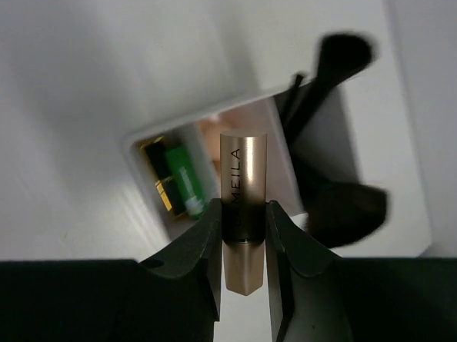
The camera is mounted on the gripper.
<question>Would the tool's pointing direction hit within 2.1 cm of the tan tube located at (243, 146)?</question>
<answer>no</answer>
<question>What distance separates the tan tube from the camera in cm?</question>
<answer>12.2 cm</answer>
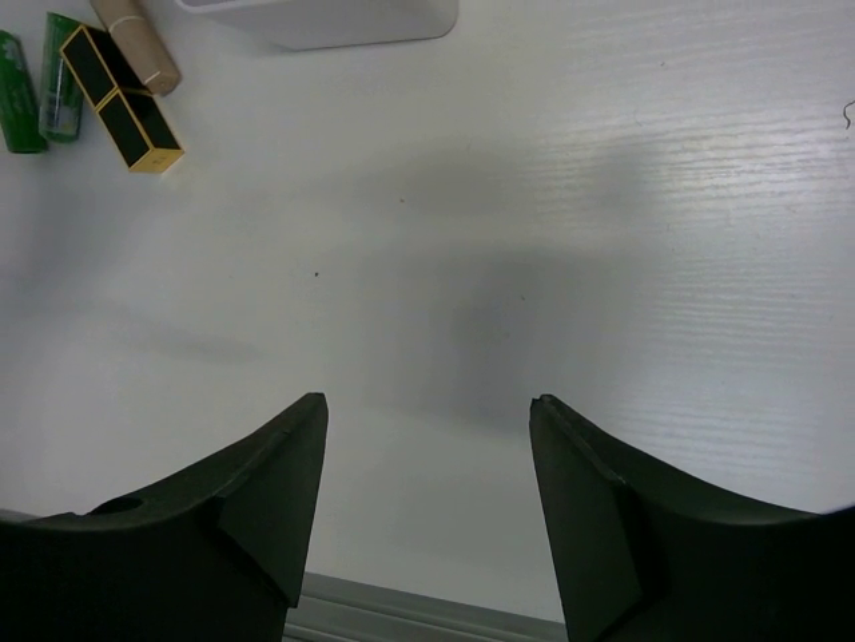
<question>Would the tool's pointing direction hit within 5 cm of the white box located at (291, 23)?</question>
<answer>no</answer>
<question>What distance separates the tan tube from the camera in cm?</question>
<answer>26.9 cm</answer>
